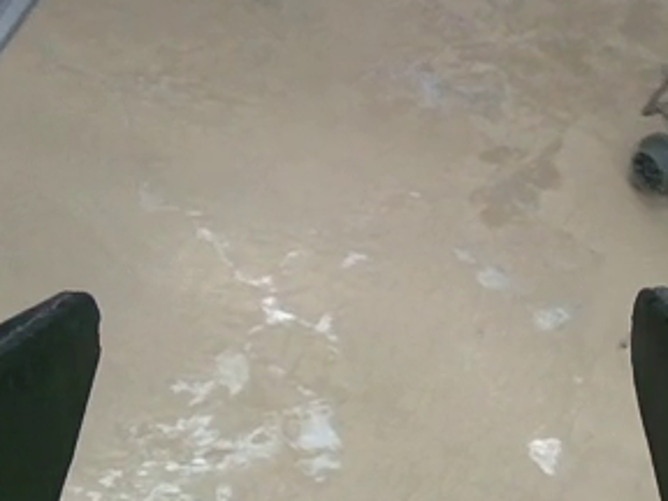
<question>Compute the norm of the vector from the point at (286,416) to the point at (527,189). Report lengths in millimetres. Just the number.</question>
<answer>181</answer>
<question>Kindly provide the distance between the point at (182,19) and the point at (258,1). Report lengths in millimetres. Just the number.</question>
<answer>46</answer>
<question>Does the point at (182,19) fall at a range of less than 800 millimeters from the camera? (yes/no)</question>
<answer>yes</answer>
